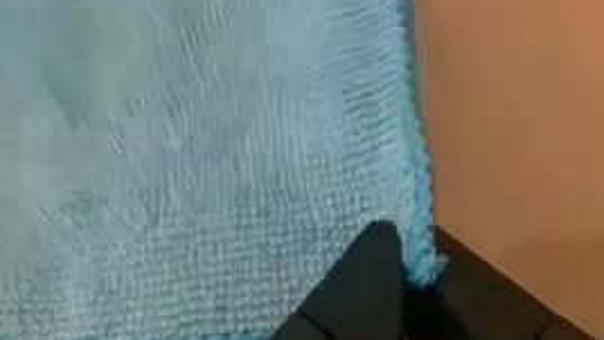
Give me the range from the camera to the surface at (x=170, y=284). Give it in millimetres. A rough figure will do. 131 millimeters
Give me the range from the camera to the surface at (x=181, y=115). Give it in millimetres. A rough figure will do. 139 millimeters
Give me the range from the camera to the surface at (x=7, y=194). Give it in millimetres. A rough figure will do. 138 millimeters
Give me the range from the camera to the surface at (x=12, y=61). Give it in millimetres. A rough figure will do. 144 millimeters
